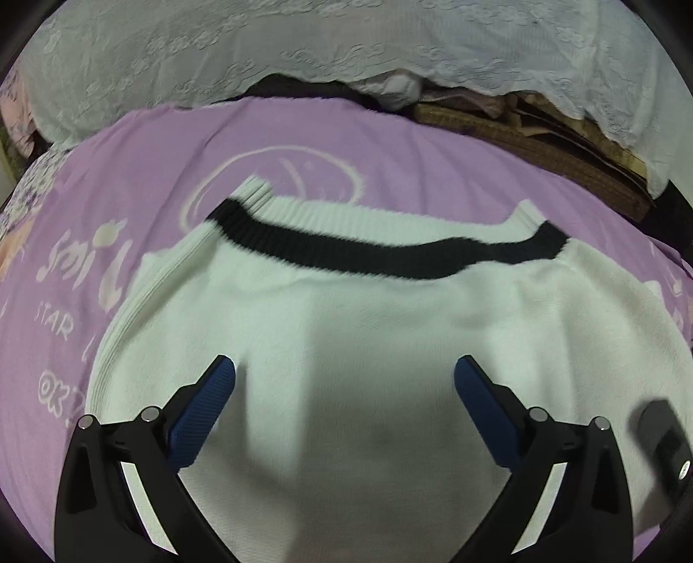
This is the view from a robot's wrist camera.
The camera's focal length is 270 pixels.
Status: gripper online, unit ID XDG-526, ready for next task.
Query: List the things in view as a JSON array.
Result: ["white knit garment with a dark stripe", "purple printed fabric", "white lacy cloth", "brown and dark folded items", "gripper fingers"]
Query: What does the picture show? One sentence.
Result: A white knit garment with a black stripe lies on purple printed fabric, with gripper fingers in front and a white lacy cloth behind.
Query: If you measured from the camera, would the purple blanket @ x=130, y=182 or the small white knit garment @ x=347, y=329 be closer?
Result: the small white knit garment
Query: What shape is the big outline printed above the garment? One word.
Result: Round
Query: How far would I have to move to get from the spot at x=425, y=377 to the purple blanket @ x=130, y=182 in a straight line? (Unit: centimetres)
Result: Just about 34.3 centimeters.
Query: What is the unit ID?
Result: It is XDG-526.
